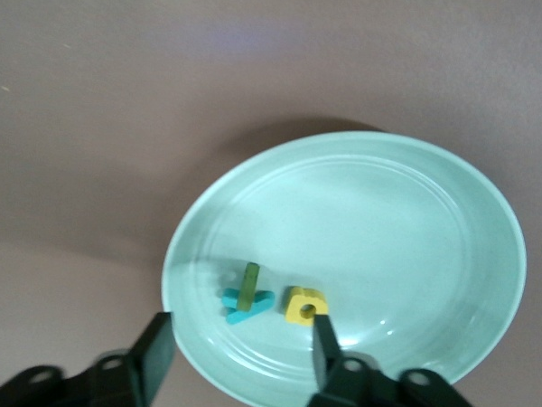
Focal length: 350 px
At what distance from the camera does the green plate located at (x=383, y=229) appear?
roughly 7.9 in

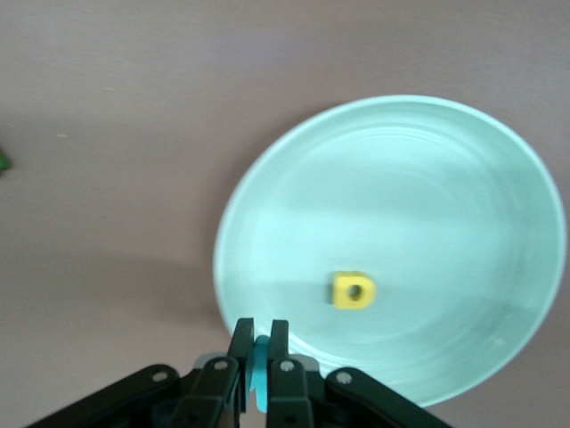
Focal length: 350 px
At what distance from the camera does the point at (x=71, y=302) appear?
roughly 9.1 in

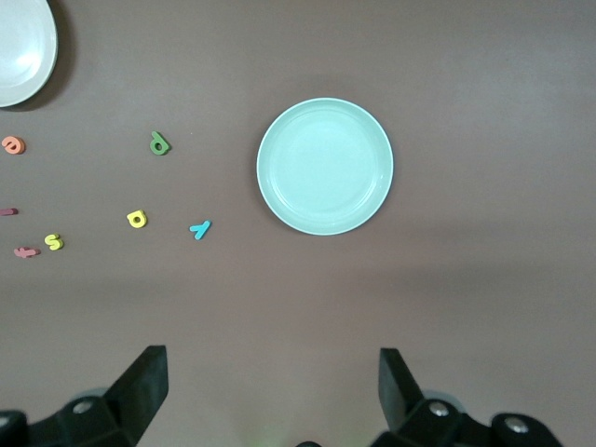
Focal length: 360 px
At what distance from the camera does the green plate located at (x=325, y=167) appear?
roughly 21.4 in

